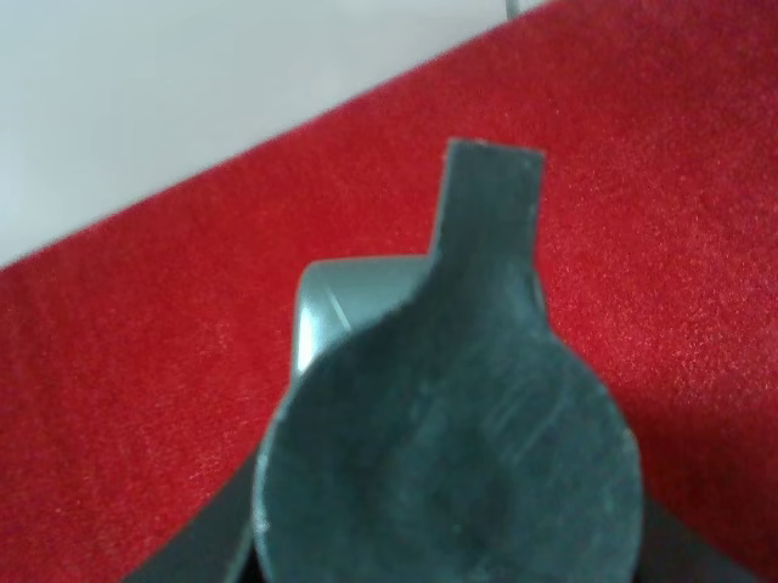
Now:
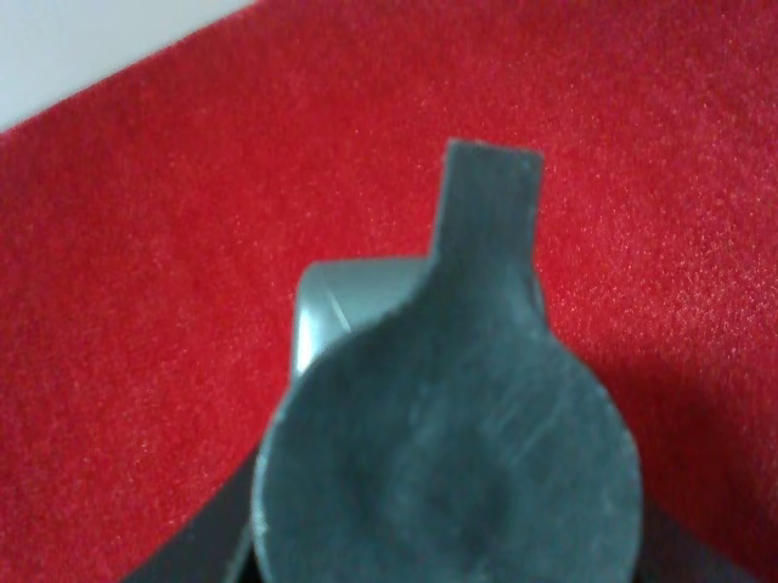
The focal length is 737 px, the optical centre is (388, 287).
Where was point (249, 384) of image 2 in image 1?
hidden
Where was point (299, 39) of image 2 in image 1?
[347, 153]
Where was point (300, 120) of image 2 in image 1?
[347, 223]
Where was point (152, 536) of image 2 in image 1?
out of view
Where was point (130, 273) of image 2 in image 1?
[197, 352]
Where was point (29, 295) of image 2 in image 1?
[108, 370]
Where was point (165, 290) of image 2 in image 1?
[227, 368]
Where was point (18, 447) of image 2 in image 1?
[95, 505]
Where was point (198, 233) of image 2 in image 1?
[257, 319]
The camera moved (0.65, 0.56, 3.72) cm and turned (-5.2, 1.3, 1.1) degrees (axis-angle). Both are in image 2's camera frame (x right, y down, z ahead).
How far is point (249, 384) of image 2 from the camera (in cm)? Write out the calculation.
In image 1: hidden, so can't triangulate
Estimated depth ≈ 23.1 cm
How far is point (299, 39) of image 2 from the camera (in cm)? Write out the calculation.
In image 1: (347, 153)
Lens distortion: small
Corrected for the turn = (347, 153) rotated by (5.2, -1.3, -1.1) degrees = (326, 83)
Parallax in y = 83 - 39 = 44 px
Pixels from centre = 83 - 287 = -204 px
Depth = (focal length × move down - pixels from centre × move ahead) / parallax = (737 × 0.56 - (-204) × 3.72) / 44 = (412.72 - (-758.88)) / 44 = 1171.6 / 44 = 26.6 cm
